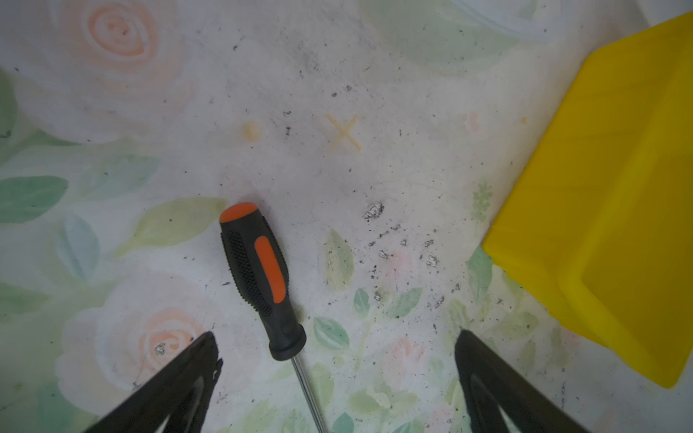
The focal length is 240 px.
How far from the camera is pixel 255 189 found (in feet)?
0.529

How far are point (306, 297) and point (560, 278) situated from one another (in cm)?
16.5

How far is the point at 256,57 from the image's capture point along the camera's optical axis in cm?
15.5

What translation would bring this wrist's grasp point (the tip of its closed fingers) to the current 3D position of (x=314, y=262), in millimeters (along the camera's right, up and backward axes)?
(-17, 14, -84)

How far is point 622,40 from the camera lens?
217 millimetres

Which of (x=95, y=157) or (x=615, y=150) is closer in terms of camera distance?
(x=95, y=157)

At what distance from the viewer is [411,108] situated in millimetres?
190

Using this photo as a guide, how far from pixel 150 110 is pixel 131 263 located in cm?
8.5

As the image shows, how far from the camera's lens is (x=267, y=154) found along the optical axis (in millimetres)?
162

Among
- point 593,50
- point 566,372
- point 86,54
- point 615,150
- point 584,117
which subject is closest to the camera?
point 86,54

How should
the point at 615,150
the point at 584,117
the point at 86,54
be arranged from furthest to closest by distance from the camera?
the point at 584,117, the point at 615,150, the point at 86,54

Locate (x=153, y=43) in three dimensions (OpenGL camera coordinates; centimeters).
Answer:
(-10.5, 8.8, -13.8)

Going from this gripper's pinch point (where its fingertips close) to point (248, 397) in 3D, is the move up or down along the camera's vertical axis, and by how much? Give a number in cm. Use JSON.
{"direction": "down", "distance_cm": 7.4}

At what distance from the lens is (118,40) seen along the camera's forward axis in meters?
0.133

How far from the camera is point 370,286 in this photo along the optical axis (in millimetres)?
193

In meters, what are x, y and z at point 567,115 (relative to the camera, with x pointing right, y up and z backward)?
(0.208, 0.079, -0.220)

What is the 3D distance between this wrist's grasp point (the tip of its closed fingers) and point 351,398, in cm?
13.9

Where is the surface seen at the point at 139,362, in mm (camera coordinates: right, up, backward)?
(-123, -89, -150)

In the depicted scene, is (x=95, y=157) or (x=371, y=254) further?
(x=371, y=254)

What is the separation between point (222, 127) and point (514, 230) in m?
0.232

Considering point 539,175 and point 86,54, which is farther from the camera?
point 539,175

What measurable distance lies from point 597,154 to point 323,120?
19.9 centimetres

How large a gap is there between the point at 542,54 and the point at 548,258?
0.182m

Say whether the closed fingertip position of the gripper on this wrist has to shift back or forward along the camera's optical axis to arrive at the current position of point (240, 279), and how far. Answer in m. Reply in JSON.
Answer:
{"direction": "forward", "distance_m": 0.044}

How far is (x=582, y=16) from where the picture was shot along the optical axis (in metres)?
0.236

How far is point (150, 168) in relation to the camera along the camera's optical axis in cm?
14.3

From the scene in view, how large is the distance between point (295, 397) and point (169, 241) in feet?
0.455
